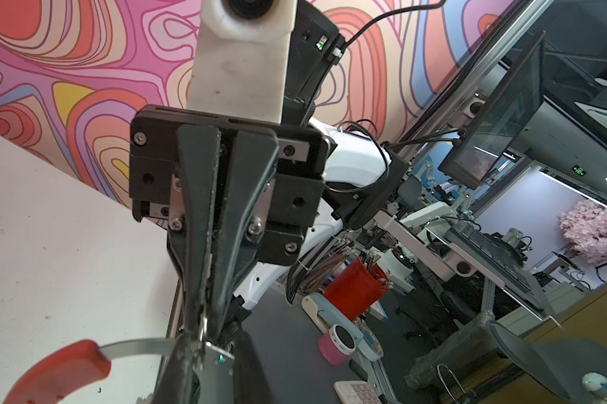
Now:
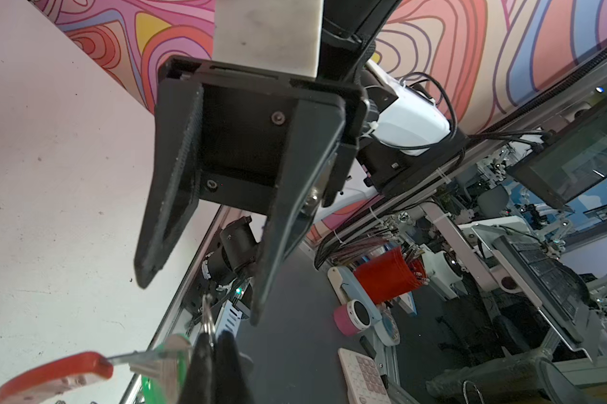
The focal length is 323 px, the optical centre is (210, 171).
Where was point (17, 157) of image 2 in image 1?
out of view
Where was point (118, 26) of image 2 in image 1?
[34, 100]
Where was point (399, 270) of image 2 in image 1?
[364, 281]
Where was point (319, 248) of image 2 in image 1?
[287, 281]
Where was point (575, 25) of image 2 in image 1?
[449, 36]
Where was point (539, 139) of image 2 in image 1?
[457, 135]
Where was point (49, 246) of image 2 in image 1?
out of view
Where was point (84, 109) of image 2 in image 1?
[7, 198]
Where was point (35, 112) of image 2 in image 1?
out of view
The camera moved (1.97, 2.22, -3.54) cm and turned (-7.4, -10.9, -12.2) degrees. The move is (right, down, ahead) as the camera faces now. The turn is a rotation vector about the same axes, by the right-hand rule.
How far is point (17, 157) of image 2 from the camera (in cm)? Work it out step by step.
Match in image 1: out of view, so can't triangulate
Depth by eye ≈ 53.8 cm
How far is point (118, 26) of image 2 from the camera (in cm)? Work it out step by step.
Match in image 1: (34, 100)
Lens distortion: small, but non-square pixels can throw off triangulation
Depth by eye ≈ 81.0 cm
